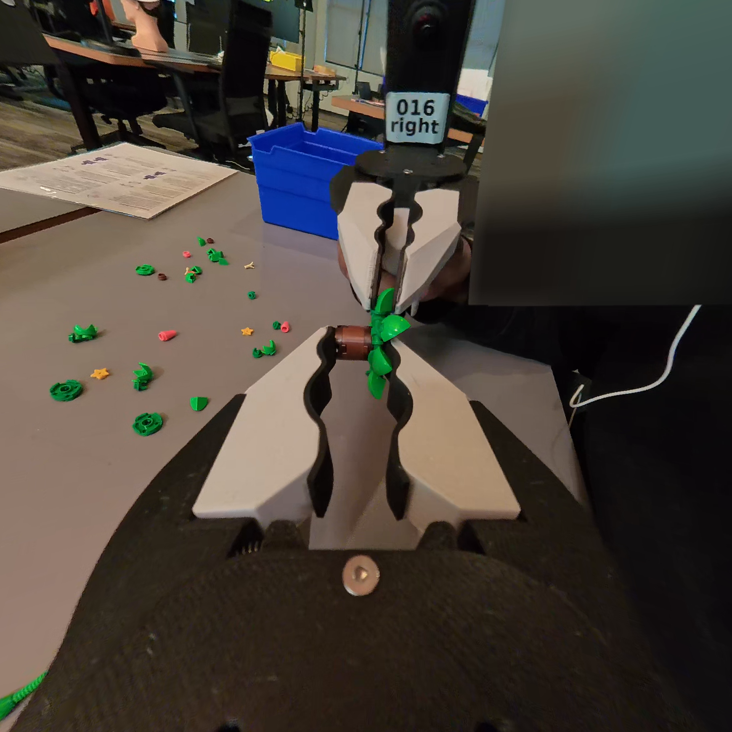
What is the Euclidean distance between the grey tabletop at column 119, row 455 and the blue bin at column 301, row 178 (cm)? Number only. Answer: 37.5
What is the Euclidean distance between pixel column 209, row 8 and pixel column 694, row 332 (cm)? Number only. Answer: 504.0
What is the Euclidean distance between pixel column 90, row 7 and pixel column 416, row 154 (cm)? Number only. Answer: 266.4
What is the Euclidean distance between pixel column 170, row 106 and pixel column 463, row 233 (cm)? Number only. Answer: 422.5
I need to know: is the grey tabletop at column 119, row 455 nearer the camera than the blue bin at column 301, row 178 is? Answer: yep
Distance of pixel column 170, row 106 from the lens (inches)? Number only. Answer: 121.1
